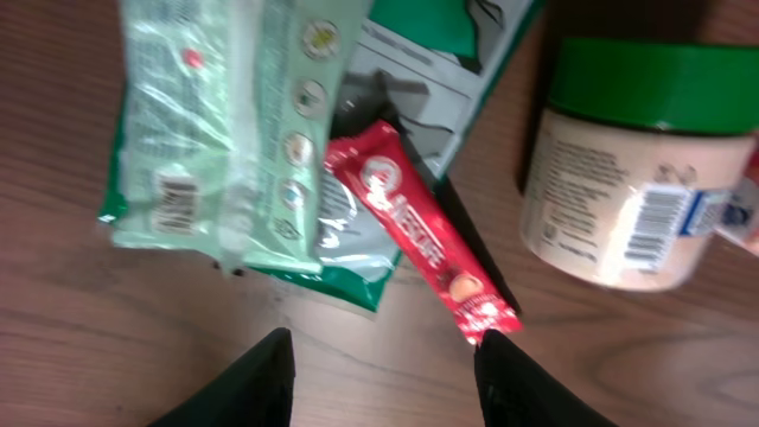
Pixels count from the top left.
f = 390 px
how far do my fingers have to go to hit the green lid at (676, 88), each way
Use cm. Reply in plain English. 8.9 centimeters to the right, 5.6 centimeters up and 4.9 centimeters forward in the hand's frame.
How far do you have to raise or lower the gripper, in its own frame, to point straight at the red wrapper at (368, 161)? Use cm. Reply in plain English. 2.3 centimeters up in the tool frame.
side-to-side offset of the red wrapper at (368, 161) from fingertips
Use cm. Reply in plain English. 0.5 centimeters to the left, approximately.
